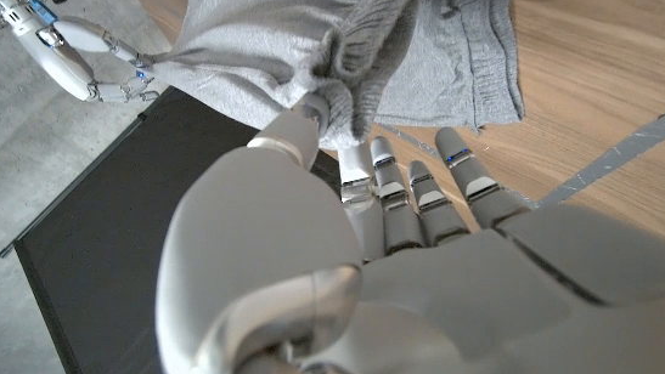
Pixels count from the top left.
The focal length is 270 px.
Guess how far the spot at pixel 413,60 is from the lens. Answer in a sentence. Relative to the camera, the spot at pixel 413,60 sits at a depth of 32.8 cm.
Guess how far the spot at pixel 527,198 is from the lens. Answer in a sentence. Relative to the camera, the spot at pixel 527,198 sits at a depth of 40.6 cm.
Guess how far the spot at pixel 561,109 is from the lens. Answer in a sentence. Relative to the camera, the spot at pixel 561,109 sits at a depth of 27.9 cm.
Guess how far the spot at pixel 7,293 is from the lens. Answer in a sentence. Relative to the camera, the spot at pixel 7,293 sits at a depth of 96.6 cm.
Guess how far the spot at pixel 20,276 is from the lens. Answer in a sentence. Relative to the camera, the spot at pixel 20,276 sits at a depth of 96.8 cm.
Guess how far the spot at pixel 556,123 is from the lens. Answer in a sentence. Relative to the camera, the spot at pixel 556,123 sits at a depth of 29.3 cm.
